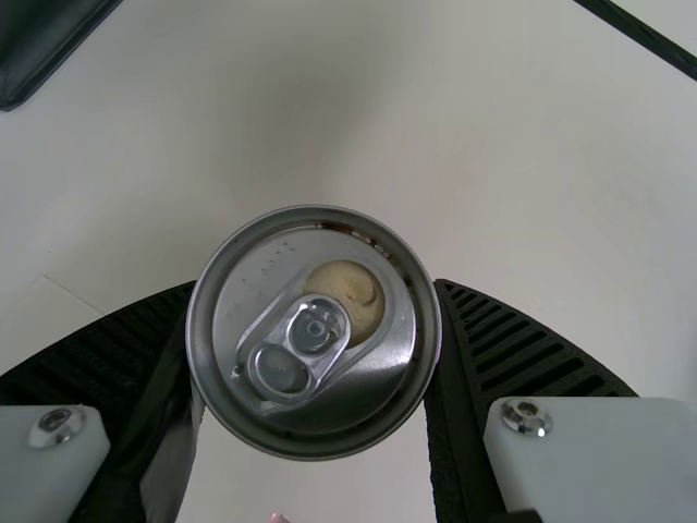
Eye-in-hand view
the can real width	5.8 centimeters
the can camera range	9.7 centimeters
